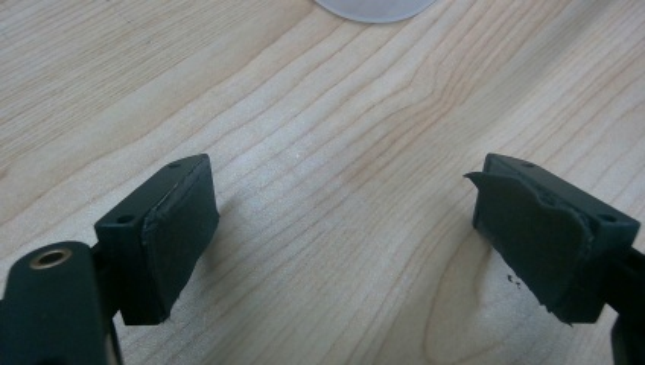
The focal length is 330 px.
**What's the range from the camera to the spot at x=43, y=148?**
About 11.2 centimeters.

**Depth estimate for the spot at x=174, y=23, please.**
It's roughly 13.6 centimeters from the lens.

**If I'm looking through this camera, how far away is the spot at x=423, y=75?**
Approximately 12.5 centimeters.

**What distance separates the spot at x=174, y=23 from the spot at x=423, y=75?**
It comes to 10.4 centimeters.

